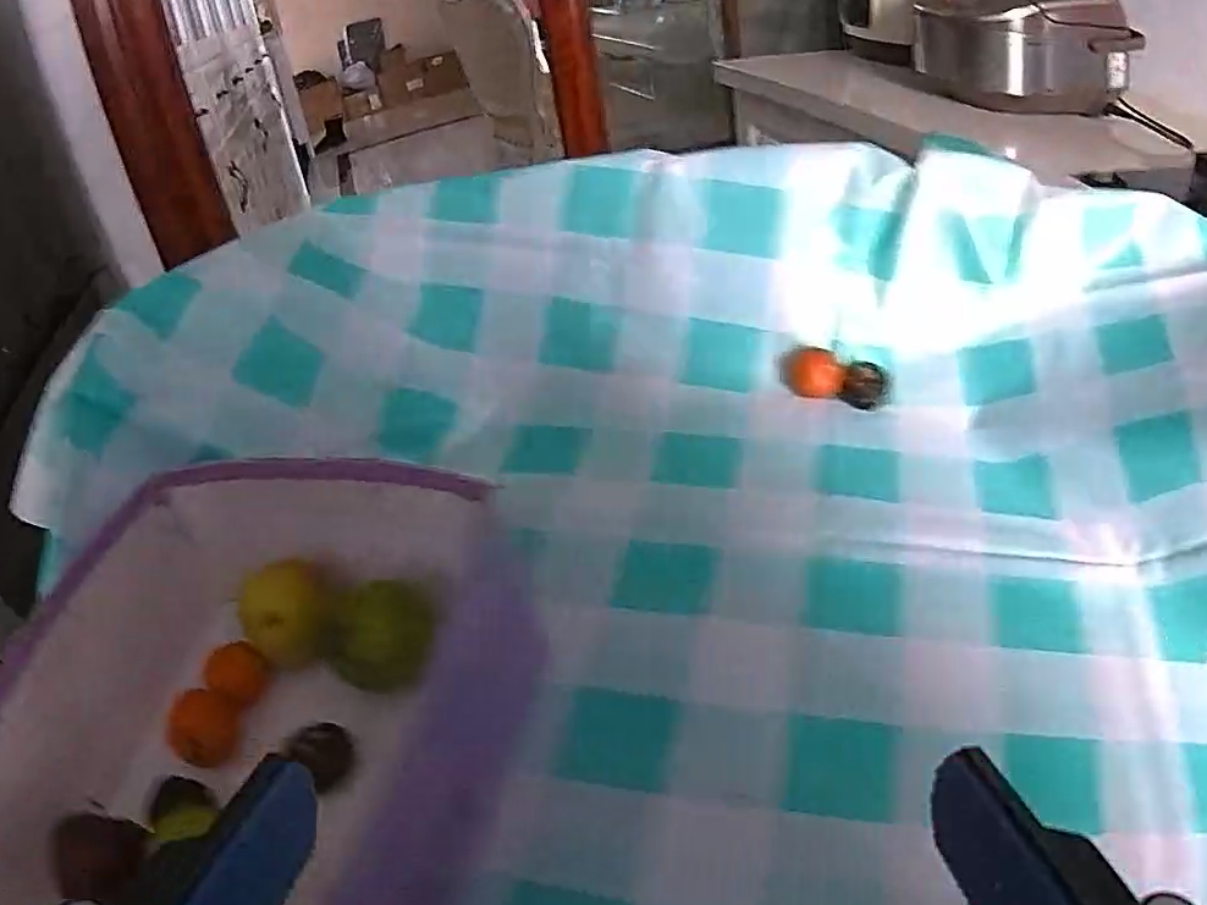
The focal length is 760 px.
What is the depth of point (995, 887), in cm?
8.7
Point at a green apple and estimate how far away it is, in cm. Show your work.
Position in the image: (384, 634)
Opposite edges: (371, 690), (399, 579)
Size in pixels = sqrt((399 - 371)**2 + (690 - 579)**2) = 114 px
Real size ~ 6.2 cm
Depth = focal length * real size / size in pixels = 760 * 6.2 / 114 = 41.3 cm
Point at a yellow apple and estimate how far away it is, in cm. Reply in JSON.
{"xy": [279, 607], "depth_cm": 40.0}
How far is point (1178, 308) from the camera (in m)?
0.441
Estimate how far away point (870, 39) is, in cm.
107.4
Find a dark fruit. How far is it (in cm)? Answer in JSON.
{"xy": [866, 382], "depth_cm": 54.7}
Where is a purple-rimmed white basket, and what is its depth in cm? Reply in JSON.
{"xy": [457, 723], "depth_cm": 30.2}
